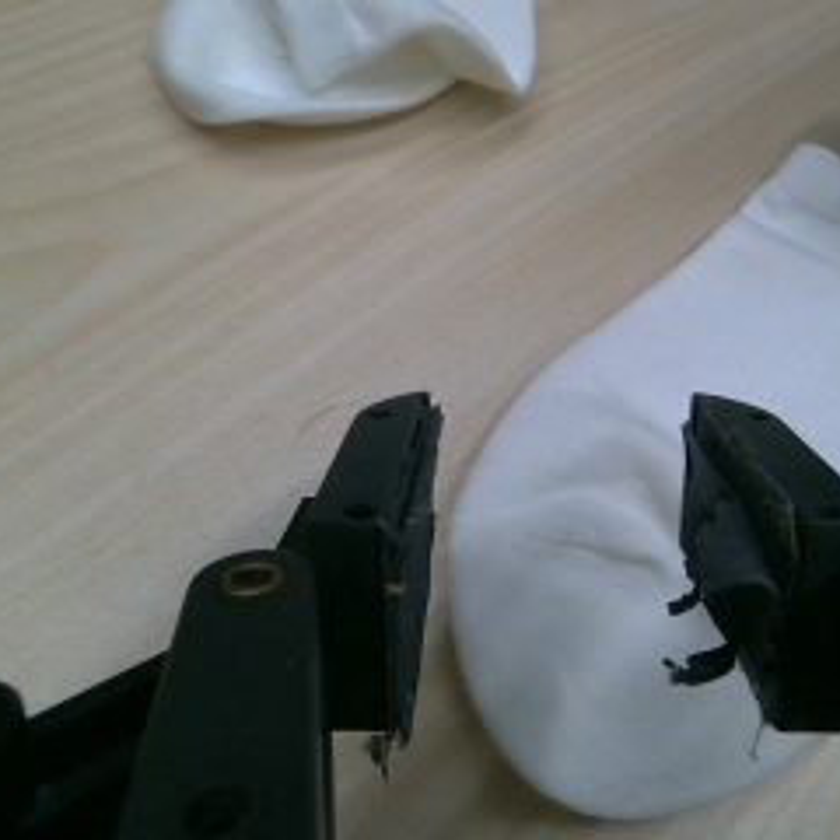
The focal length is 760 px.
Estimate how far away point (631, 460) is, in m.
0.147
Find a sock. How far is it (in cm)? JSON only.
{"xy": [302, 61], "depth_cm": 17.7}
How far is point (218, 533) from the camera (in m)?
0.126
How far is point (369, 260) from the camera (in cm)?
16.4
